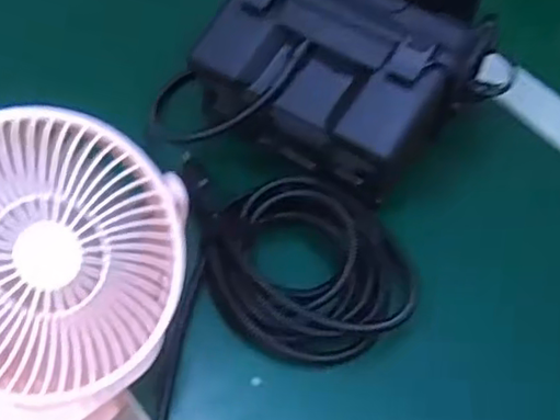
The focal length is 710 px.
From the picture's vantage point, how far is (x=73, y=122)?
37.1cm

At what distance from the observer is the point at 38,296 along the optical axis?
0.35 metres

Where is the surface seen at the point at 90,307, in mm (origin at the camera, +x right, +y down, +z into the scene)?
(-101, 52, 362)

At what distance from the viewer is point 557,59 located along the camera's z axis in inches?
37.01

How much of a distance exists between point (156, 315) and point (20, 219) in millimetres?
91

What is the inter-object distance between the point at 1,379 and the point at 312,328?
0.20 meters

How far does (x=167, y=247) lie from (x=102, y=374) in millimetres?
79

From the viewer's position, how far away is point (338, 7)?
50.1 cm

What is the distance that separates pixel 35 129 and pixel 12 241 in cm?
6.1

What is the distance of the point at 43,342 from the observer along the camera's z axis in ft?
1.14

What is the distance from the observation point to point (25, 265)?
347 mm

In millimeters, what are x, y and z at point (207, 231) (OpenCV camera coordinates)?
(-52, 16, 488)

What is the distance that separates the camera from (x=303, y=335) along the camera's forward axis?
0.47m

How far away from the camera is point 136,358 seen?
37.7 centimetres

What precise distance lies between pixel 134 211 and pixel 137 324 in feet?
0.20

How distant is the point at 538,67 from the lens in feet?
3.17

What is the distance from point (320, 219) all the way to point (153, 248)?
0.14 metres

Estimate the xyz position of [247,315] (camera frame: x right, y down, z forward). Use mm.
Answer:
(-23, 70, 456)
